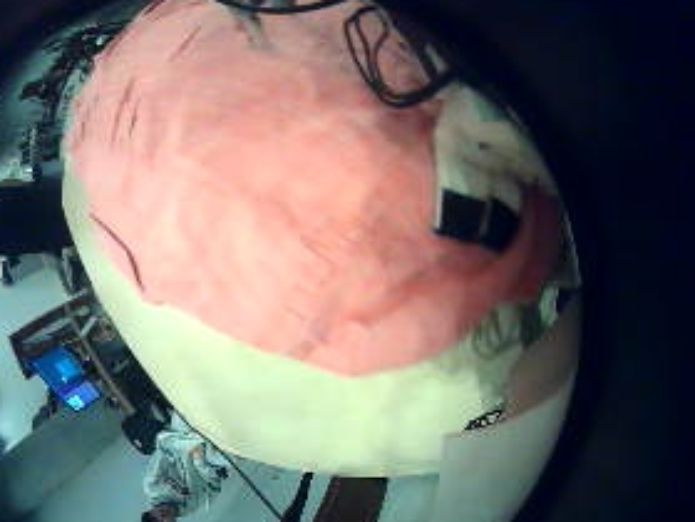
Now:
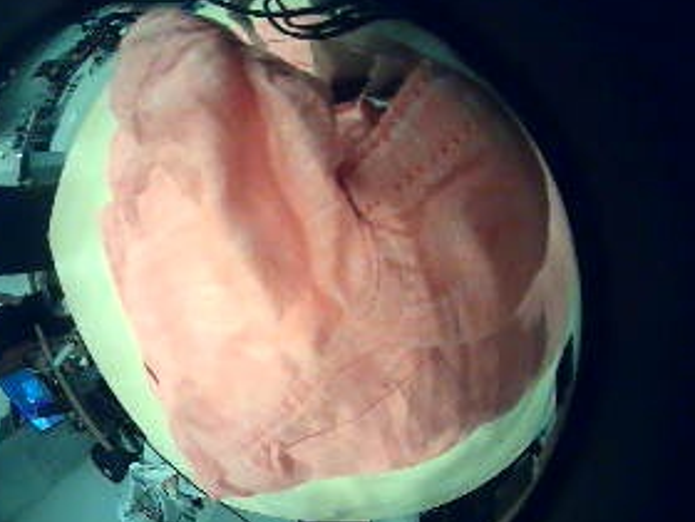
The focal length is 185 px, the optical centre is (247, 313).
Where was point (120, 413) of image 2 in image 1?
[152, 387]
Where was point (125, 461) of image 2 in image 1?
[155, 431]
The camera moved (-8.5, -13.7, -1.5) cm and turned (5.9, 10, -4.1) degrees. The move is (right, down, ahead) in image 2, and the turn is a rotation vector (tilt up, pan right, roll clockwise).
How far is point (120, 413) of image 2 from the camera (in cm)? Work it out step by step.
Same point in image 1: (152, 387)
Lens distortion: too large to triangulate
Estimated depth ≈ 148.4 cm
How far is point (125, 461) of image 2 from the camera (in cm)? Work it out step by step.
Same point in image 1: (155, 431)
Lens distortion: too large to triangulate
Estimated depth ≈ 111.7 cm
